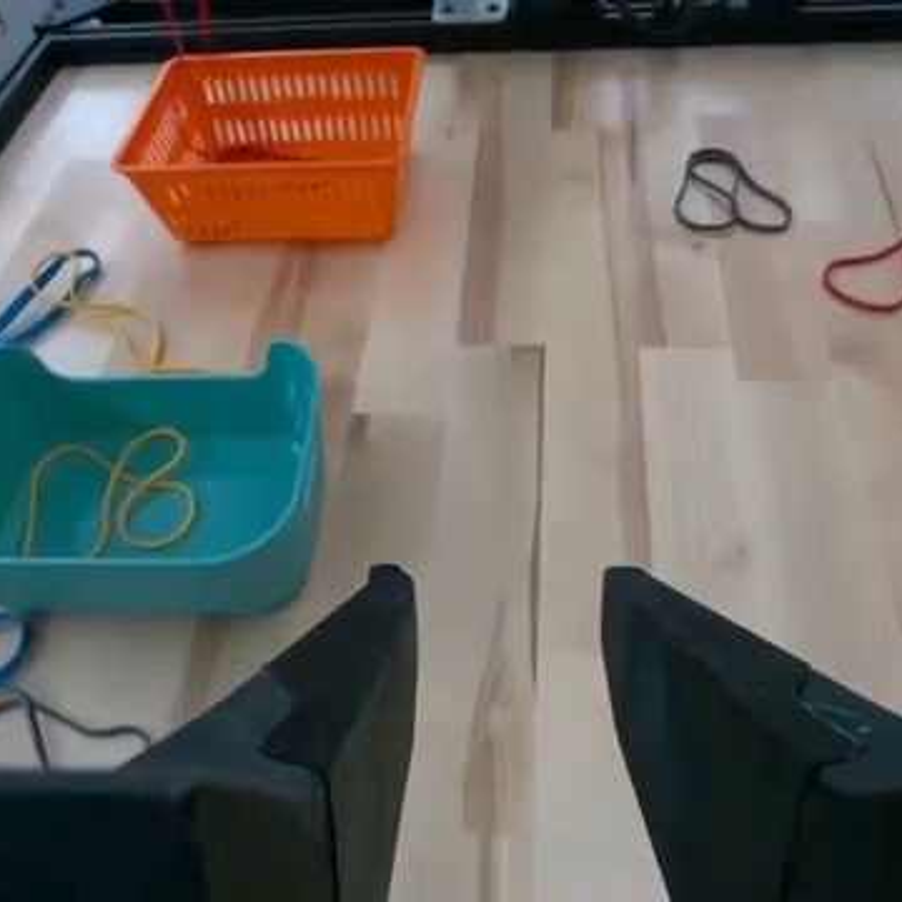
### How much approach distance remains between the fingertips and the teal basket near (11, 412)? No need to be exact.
approx. 233 millimeters

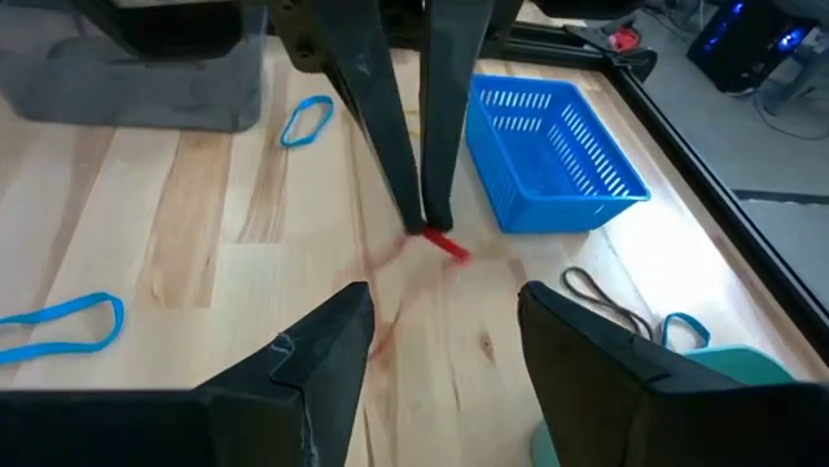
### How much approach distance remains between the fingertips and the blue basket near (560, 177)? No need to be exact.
approx. 295 millimeters

